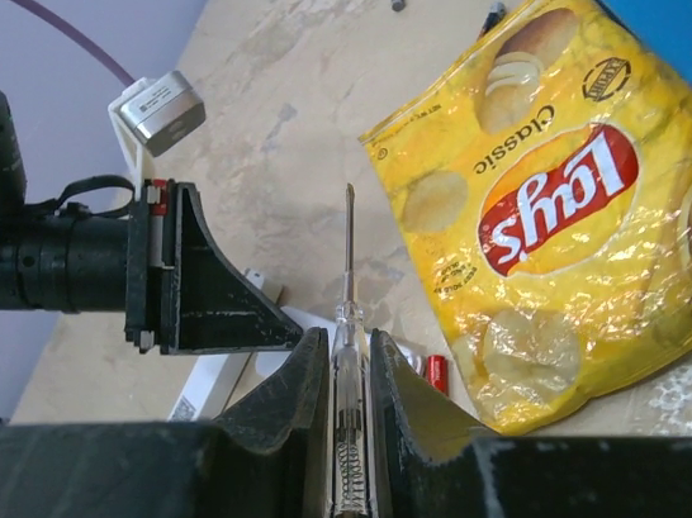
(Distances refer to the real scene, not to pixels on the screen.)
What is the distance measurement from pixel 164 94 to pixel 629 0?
0.262m

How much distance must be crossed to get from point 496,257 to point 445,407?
18.5cm

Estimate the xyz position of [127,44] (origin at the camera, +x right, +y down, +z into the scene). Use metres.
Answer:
(-0.323, -0.316, 0.752)

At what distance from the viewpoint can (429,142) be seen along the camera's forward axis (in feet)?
1.110

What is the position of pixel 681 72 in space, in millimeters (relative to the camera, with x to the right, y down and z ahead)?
(160, -89, 236)

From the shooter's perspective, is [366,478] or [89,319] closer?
[366,478]

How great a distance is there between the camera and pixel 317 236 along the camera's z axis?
15.52 inches

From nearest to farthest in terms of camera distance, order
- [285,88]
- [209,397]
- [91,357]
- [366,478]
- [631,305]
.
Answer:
[366,478]
[631,305]
[209,397]
[285,88]
[91,357]

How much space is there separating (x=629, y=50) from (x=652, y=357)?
153 millimetres

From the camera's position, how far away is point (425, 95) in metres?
0.365

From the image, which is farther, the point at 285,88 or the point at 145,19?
the point at 145,19

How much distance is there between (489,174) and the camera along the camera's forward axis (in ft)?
0.947

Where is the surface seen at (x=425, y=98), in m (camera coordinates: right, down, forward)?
(0.057, -0.116, 0.364)

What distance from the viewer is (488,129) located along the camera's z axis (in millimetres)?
306

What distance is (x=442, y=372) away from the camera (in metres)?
0.271

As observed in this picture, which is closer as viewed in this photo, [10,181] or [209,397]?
[10,181]

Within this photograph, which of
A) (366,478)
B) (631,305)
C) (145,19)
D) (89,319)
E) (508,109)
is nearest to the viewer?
(366,478)

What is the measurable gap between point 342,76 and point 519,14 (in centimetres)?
17.6

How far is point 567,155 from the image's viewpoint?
255 mm

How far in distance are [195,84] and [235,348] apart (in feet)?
1.661

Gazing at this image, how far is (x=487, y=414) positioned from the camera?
0.235m

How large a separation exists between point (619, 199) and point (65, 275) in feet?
0.925

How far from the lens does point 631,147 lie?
8.86 inches
